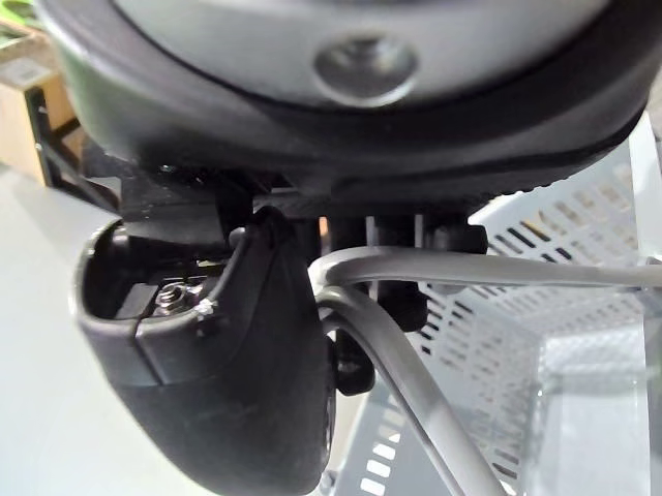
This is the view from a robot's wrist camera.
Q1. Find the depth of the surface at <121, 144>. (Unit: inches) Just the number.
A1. 2.1

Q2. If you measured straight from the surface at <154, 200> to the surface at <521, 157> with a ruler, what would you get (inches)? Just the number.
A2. 2.8

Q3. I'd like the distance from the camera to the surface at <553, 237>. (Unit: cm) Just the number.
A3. 29.9

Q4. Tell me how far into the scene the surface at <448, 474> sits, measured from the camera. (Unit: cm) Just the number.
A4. 9.1

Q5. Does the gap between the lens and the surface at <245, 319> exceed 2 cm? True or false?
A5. true

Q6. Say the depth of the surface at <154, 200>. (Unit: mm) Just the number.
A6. 60

